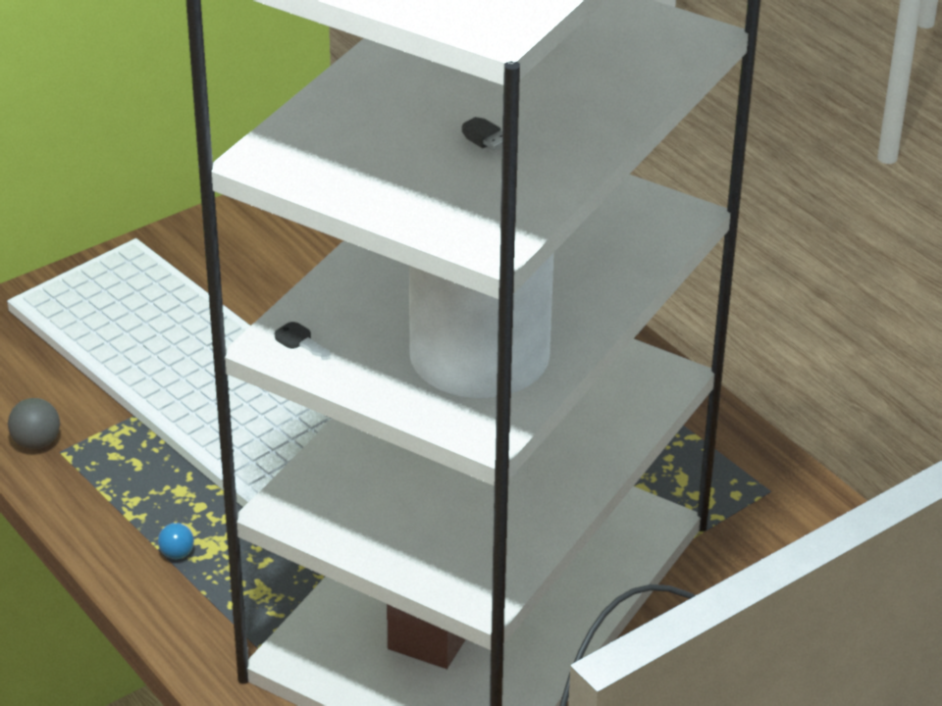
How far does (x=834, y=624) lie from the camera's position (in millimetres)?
1198

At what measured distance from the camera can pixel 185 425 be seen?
1827 millimetres

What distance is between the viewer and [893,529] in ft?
3.882

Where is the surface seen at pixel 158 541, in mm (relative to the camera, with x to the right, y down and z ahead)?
(-228, 138, 1729)

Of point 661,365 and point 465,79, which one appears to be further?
point 661,365

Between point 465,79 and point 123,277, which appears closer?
point 465,79

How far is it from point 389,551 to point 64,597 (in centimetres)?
98.4

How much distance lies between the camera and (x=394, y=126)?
140.7 cm

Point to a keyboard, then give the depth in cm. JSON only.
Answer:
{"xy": [165, 361], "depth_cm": 188.6}

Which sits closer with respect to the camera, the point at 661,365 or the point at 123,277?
the point at 661,365

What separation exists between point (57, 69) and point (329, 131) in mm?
732

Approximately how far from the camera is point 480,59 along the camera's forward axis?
1.212 metres

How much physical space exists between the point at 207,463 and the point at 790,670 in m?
0.706

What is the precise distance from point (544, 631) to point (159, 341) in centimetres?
43.6

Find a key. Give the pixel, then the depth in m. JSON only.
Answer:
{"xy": [299, 338], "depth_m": 1.467}

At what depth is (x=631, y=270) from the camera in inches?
60.26

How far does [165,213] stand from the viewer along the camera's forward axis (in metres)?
2.236

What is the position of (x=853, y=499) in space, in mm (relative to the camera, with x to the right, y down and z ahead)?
(290, 111, 1796)

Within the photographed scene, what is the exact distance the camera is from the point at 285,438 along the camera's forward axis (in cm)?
181.6
